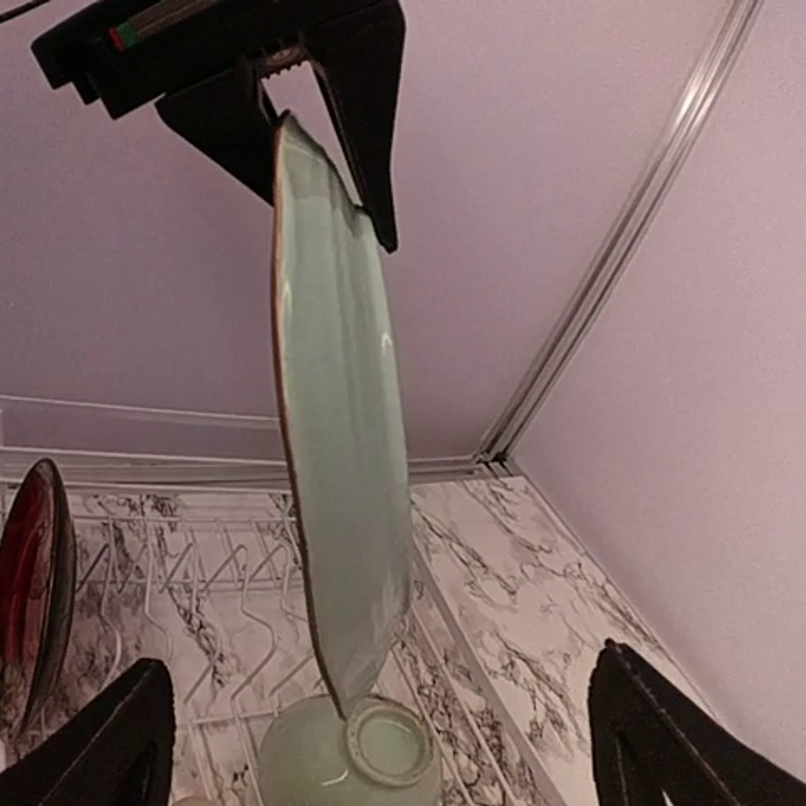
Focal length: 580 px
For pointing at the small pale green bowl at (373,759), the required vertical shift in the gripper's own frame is down.
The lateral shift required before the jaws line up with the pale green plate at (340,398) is 0.007 m to the left.
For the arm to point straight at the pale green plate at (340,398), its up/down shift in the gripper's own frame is 0.038 m up.
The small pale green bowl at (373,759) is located 0.228 m from the end effector's fingertips.
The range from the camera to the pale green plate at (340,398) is 0.113 m.
